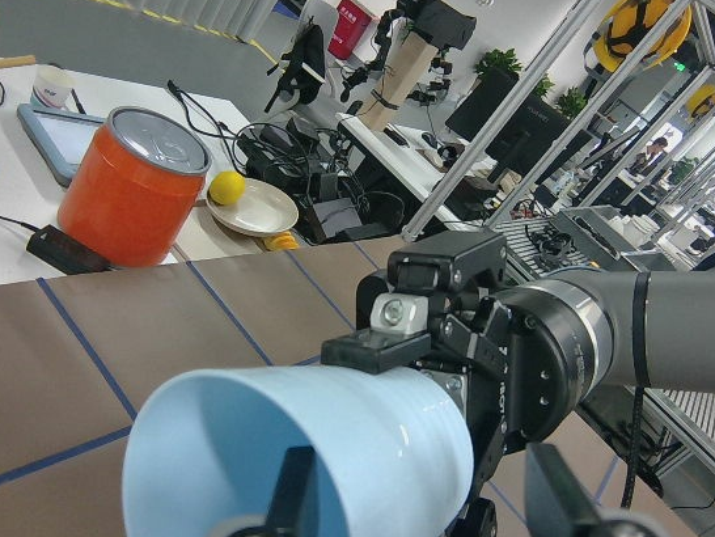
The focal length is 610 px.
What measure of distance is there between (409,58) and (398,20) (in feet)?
0.47

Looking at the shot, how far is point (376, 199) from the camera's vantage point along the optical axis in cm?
158.1

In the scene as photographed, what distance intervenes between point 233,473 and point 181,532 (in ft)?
0.07

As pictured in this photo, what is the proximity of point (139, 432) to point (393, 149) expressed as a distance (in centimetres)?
228.4

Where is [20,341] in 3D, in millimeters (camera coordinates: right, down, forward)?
(-378, 81, 692)

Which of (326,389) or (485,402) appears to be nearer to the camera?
(326,389)

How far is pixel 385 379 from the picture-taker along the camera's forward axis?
7.33 inches

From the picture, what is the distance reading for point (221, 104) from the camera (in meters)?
1.72

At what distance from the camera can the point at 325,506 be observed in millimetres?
155

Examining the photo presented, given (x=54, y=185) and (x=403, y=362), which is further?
(x=54, y=185)

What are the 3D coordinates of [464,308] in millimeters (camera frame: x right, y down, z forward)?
(47, 17, 265)

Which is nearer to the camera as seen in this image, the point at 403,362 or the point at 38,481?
the point at 403,362

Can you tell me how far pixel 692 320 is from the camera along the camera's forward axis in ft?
1.14

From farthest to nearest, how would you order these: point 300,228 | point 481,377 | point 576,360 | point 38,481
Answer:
point 300,228
point 38,481
point 576,360
point 481,377

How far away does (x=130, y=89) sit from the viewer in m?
1.46

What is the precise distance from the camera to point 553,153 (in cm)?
196.7

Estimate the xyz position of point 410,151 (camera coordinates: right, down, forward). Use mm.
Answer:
(219, -484, 2494)

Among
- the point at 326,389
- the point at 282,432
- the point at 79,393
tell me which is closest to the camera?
the point at 326,389

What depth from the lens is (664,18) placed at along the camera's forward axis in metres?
1.69

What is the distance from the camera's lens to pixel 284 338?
96.9 cm

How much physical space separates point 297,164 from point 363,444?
1312mm

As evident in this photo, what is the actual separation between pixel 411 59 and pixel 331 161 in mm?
986

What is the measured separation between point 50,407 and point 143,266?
0.38 meters
